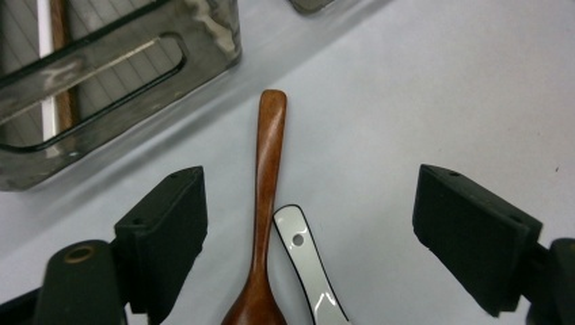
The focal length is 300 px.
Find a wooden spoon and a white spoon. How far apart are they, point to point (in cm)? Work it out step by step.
Wooden spoon: at (266, 203), depth ~ 16.6 cm
White spoon: at (308, 260), depth ~ 16.7 cm
Gap in the image plane ~ 4.0 cm
Depth gap = 16.7 - 16.6 = 0.1 cm
Distance = sqrt(gap in the image plane**2 + depth gap**2) = sqrt(4.0**2 + 0.1**2) = 4.0 cm
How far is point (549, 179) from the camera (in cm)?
18.8
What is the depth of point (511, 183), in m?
0.185
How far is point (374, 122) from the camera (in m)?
0.184
